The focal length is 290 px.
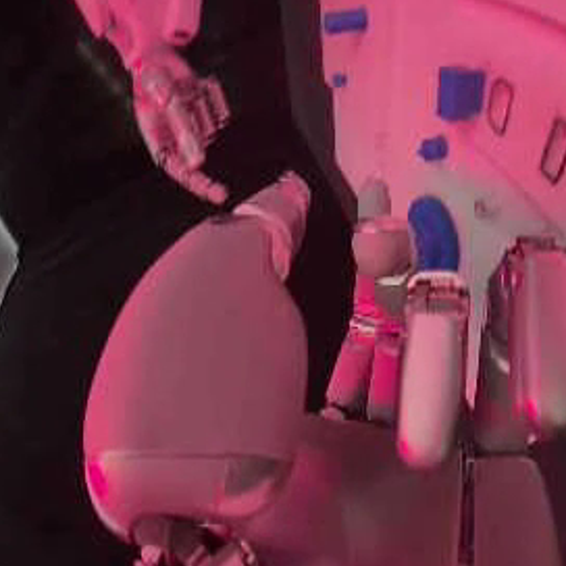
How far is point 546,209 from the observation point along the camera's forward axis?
0.303ft

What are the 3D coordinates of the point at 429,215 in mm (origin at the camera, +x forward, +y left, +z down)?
(184, -105, -38)

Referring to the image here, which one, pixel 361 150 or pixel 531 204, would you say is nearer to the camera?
pixel 531 204

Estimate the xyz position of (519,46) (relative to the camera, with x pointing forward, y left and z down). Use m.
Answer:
(0.081, -0.106, -0.085)

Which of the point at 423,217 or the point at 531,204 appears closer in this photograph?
the point at 531,204

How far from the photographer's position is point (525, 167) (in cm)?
9.8

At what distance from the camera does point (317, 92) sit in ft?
1.243

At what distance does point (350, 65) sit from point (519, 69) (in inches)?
7.47

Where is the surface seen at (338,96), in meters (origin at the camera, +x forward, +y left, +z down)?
(0.295, -0.061, -0.173)

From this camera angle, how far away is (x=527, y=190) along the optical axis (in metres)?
0.101

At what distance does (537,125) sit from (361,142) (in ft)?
0.697

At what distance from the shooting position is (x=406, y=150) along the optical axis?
0.208 m

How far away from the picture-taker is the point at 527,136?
91 millimetres

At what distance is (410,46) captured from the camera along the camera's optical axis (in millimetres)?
155

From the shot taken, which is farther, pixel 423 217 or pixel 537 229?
pixel 423 217

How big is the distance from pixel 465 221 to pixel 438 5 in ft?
0.375

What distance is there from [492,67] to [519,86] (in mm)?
18

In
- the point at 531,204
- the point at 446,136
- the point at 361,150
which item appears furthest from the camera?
the point at 361,150

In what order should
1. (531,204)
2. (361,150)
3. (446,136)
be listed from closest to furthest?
(531,204) < (446,136) < (361,150)

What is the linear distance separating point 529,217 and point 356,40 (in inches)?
7.78

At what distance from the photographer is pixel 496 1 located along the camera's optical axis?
7.9 cm

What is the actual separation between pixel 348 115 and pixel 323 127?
0.118 m

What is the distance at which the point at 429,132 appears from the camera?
171 mm
